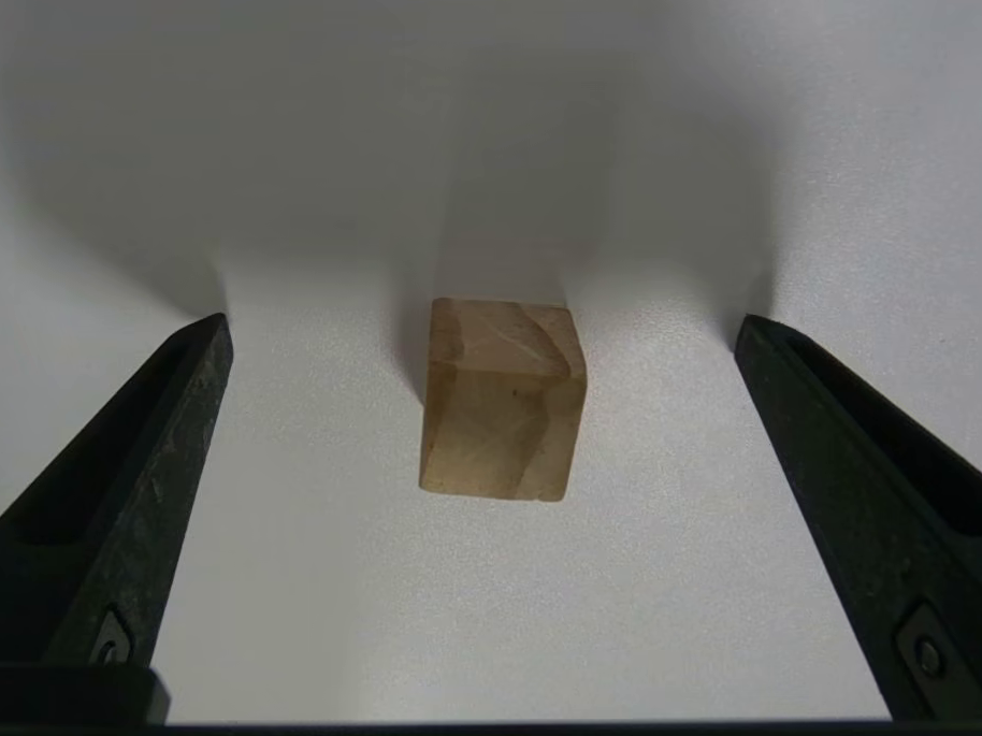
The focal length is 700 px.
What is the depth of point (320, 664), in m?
0.185
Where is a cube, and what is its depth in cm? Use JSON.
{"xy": [501, 403], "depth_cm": 11.0}
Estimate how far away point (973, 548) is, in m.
0.073
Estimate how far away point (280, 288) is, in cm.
13.2
